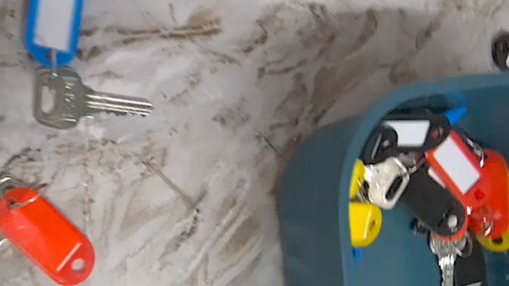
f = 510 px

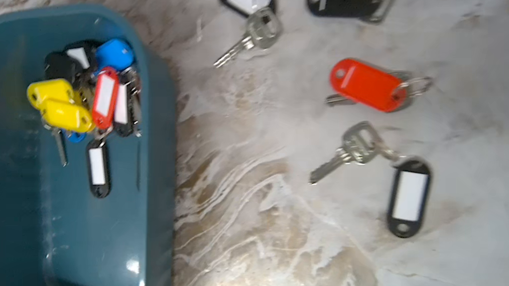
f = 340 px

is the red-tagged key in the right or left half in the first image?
Left.

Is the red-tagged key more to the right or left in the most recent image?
Left.

